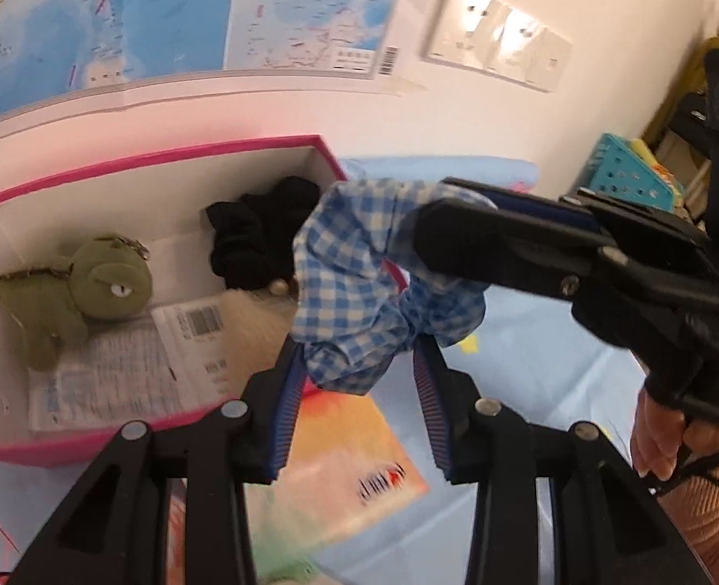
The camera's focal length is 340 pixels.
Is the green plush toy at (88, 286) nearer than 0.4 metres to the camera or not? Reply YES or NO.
YES
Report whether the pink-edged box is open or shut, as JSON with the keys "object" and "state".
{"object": "pink-edged box", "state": "open"}
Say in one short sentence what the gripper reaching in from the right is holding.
It is holding a blue and white checked piece of gathered fabric that looks like a scrunchie.
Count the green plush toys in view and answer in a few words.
One green plush toy
